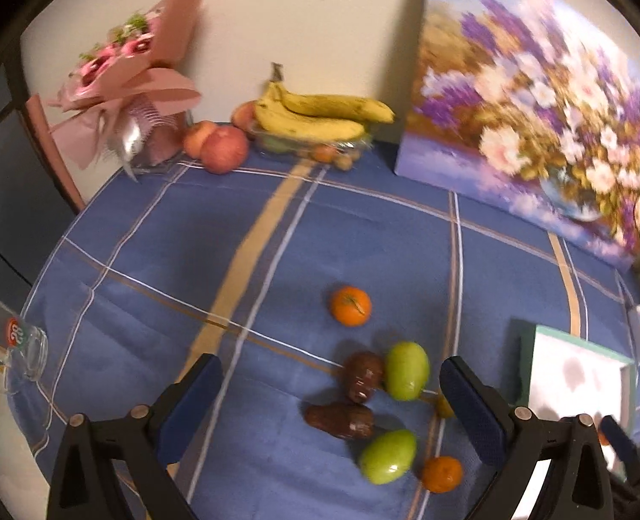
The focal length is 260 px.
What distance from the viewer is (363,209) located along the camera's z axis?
32.5 centimetres

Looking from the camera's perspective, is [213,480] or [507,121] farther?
[507,121]

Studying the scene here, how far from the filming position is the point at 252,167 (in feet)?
1.257

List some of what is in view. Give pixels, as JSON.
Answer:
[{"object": "flower painting", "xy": [538, 119]}, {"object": "glass", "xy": [12, 349]}, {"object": "pink bouquet", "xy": [123, 89]}]

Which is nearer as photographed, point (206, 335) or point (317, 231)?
point (206, 335)

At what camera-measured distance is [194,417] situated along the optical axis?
0.073 meters

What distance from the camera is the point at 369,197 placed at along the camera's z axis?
33.8 cm

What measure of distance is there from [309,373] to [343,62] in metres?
0.432

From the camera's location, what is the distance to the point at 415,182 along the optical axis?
14.36 inches

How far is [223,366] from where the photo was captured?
8.40 inches

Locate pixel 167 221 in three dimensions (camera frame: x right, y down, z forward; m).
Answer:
(-0.212, -0.056, 0.318)

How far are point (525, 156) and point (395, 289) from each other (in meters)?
0.290

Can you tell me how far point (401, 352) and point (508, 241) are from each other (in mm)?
254

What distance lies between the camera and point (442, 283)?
263 millimetres

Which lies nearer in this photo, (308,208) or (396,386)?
(396,386)

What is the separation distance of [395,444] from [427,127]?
1.217 ft

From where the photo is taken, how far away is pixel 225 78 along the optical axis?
0.385m

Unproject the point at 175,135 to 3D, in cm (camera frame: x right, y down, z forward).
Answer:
(-25.2, -22.2, 37.0)
